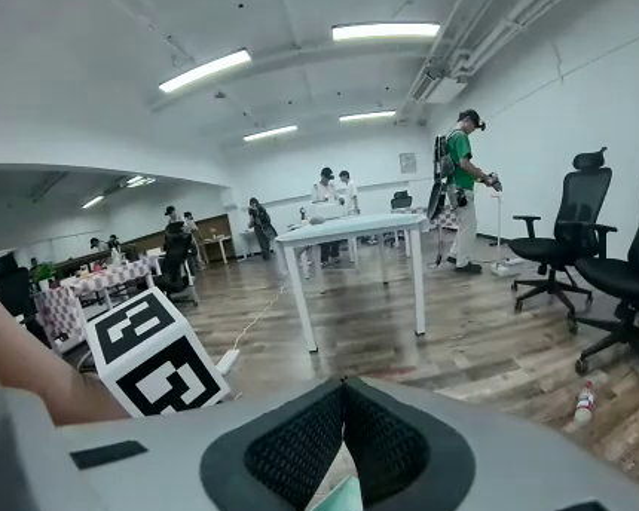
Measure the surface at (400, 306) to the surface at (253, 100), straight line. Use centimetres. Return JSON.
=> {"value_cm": 461.4}
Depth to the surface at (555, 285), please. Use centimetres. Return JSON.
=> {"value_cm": 106.8}
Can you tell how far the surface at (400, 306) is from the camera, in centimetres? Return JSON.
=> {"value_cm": 171.8}
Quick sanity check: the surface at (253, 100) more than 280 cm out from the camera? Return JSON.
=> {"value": true}
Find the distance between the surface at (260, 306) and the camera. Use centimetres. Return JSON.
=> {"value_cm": 231.7}
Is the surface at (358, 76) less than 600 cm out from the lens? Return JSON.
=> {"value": true}
